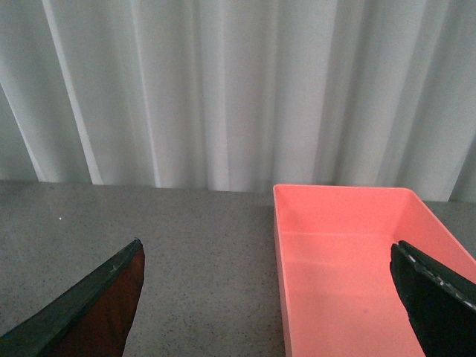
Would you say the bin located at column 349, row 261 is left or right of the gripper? Right.
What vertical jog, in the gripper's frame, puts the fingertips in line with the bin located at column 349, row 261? Down by 29.3 cm.
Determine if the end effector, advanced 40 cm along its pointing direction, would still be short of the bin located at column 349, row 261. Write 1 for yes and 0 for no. 0
